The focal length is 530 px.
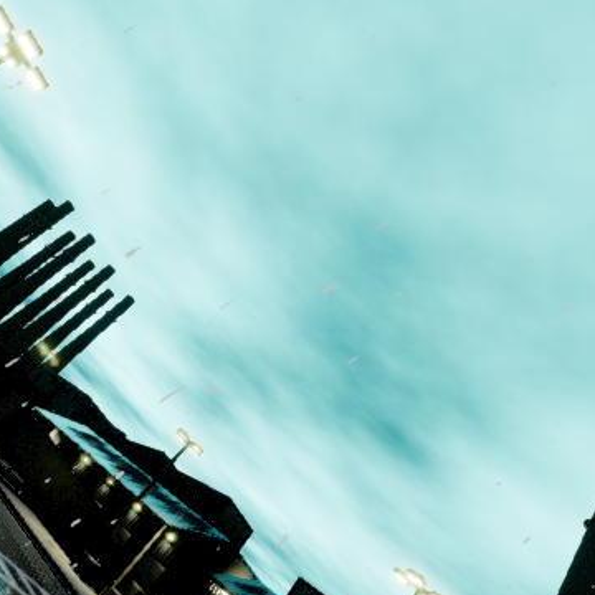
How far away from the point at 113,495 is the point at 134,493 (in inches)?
406

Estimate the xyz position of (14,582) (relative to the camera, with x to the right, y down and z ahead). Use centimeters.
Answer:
(-896, 884, 1578)

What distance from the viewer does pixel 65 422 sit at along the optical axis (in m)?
50.4

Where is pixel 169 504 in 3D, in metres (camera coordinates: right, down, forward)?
(-10.12, 15.59, 39.76)

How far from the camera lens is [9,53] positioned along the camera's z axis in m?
14.4

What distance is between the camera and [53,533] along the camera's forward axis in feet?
139

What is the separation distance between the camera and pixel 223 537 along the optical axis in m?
38.9

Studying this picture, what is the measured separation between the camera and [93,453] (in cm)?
4306

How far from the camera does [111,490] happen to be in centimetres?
4646

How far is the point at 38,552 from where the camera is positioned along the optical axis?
2511 centimetres

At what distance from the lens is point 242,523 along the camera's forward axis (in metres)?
44.3

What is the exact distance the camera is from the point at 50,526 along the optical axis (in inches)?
1653

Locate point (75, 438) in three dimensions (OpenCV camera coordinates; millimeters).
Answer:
(-20065, 12396, 45054)
